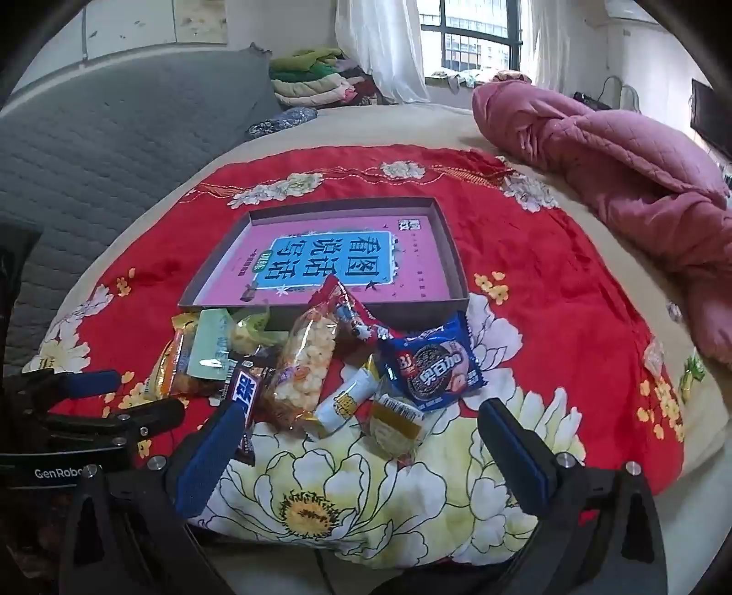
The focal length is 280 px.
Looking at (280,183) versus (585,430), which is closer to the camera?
(585,430)

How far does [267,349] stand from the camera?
21.8 centimetres

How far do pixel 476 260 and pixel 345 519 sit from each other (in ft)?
0.980

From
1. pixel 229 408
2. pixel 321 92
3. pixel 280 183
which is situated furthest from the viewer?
pixel 321 92

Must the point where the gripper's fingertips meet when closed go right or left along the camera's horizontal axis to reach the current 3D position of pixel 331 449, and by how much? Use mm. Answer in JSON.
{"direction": "left", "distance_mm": 23}

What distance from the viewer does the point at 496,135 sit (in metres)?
0.624

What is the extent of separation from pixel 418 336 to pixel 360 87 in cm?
236.9

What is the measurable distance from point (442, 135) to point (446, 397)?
94.2 cm

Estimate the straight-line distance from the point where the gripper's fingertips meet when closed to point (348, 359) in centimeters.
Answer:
11.1

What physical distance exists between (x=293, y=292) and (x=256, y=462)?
183mm

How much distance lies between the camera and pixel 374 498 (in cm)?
15.6

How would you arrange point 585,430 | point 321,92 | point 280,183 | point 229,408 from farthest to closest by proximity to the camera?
point 321,92 → point 280,183 → point 585,430 → point 229,408

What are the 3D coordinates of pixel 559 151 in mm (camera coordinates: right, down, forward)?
(511, -440, 496)

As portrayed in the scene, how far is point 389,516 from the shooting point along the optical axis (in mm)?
152

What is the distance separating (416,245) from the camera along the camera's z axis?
0.344m

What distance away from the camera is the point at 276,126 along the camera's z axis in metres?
1.041

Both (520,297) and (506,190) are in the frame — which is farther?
(506,190)

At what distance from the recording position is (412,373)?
196mm

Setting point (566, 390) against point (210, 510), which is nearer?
point (210, 510)

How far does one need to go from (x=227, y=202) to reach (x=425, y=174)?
1.367 ft

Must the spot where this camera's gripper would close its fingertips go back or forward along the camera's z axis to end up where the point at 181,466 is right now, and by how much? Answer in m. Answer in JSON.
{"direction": "back", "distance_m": 0.068}

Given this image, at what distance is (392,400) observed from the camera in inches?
7.00

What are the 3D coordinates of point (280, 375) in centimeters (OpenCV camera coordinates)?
(-5.5, 3.7, 18.1)

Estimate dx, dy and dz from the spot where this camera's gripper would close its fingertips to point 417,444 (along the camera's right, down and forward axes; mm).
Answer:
(35, 45, 40)

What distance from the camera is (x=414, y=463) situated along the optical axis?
0.169m

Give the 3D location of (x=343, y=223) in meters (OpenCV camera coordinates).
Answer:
(-0.029, -0.143, 0.398)

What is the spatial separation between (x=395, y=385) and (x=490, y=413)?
10.7cm
